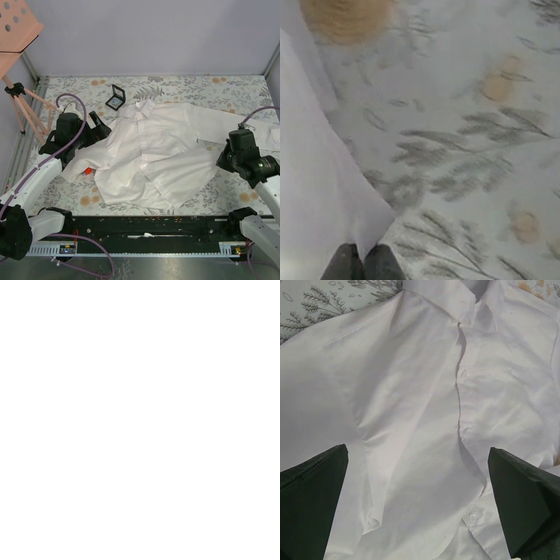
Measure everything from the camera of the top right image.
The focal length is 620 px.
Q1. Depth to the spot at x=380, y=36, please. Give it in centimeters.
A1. about 27 centimeters

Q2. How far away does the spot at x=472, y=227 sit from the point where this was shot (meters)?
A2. about 0.28 meters

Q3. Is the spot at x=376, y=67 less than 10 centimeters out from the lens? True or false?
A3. false

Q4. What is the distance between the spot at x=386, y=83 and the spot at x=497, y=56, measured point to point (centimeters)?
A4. about 5 centimeters

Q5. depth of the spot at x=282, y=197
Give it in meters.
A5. about 0.27 meters

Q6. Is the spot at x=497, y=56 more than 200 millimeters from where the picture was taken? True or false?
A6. true

